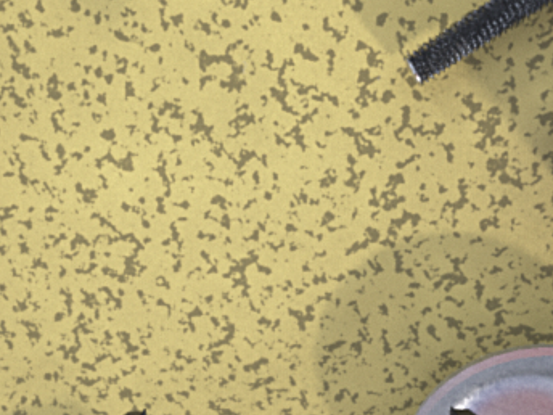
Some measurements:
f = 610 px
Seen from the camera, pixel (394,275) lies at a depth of 226 millimeters.
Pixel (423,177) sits 218 millimeters from the camera.
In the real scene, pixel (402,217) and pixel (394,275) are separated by 22 millimeters, point to point.
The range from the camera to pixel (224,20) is 216 millimeters.
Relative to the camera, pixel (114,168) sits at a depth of 232 millimeters.
